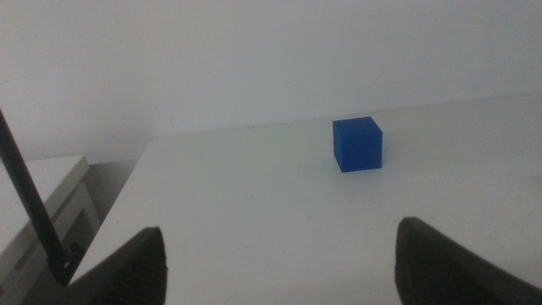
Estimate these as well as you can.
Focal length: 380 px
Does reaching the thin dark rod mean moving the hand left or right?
Left
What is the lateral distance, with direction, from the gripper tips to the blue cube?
10 centimeters to the right
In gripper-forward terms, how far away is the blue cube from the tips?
35 centimeters
